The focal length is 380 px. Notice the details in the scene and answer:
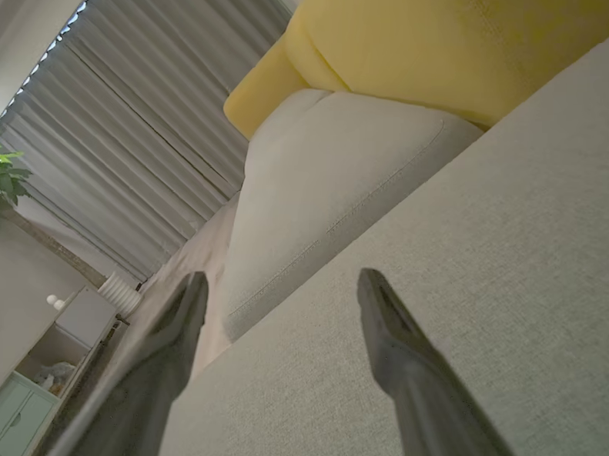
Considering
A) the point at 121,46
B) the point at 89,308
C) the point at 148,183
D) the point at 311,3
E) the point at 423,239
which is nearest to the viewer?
the point at 423,239

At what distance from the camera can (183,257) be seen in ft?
10.918

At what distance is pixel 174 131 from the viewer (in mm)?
3509

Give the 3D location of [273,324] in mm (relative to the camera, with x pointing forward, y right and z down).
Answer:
(421, -35, 109)

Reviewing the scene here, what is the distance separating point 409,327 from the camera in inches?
3.39

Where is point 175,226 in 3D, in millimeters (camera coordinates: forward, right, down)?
(3800, -1321, -15)

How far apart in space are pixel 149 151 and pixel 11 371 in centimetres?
220.5

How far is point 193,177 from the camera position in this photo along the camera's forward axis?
366.5 centimetres

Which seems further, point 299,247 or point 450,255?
point 299,247

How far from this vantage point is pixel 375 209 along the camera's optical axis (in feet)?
1.964

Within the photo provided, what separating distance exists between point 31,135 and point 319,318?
160.50 inches

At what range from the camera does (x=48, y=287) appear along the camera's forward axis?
296.3cm

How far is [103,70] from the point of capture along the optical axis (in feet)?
10.754

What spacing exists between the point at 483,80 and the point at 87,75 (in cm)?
365.3

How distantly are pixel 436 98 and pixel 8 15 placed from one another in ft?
12.021

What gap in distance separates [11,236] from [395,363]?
12.691ft

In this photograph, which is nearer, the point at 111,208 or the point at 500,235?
the point at 500,235

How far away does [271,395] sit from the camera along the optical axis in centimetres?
31.3

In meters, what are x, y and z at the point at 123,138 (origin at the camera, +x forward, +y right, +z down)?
(3.479, -1.688, -0.841)

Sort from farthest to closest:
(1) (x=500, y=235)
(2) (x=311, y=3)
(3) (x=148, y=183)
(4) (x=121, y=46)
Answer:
1. (3) (x=148, y=183)
2. (4) (x=121, y=46)
3. (2) (x=311, y=3)
4. (1) (x=500, y=235)

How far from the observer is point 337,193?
25.55 inches

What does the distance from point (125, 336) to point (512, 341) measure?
10.021 feet

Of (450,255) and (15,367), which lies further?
(15,367)
